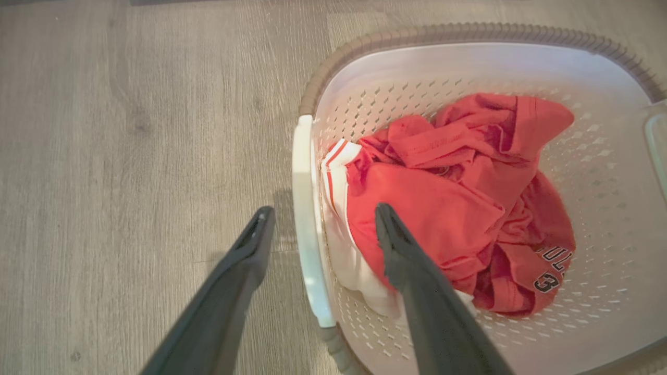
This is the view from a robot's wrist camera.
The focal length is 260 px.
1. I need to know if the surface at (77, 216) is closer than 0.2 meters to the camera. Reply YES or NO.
NO.
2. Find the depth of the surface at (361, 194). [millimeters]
Approximately 240 millimeters.
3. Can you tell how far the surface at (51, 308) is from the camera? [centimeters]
Approximately 24.9 centimeters.
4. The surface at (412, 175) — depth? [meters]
Approximately 0.250 meters.
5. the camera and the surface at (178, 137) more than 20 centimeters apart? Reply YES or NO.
YES.
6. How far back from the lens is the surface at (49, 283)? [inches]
Approximately 10.0 inches.
